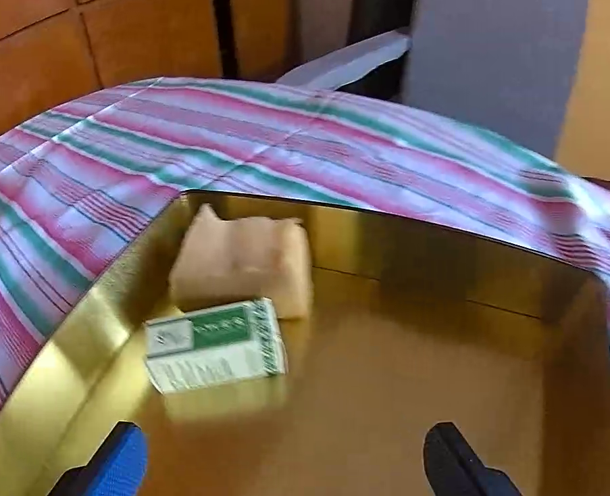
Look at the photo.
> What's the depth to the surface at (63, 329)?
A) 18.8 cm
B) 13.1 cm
A
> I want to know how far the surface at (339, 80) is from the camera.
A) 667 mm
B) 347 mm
A
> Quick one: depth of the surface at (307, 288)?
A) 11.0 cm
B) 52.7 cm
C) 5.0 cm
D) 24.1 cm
D
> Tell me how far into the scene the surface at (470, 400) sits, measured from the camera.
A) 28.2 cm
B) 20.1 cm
B
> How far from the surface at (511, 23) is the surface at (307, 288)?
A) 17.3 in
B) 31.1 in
B
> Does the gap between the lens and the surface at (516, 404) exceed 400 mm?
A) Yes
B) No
B
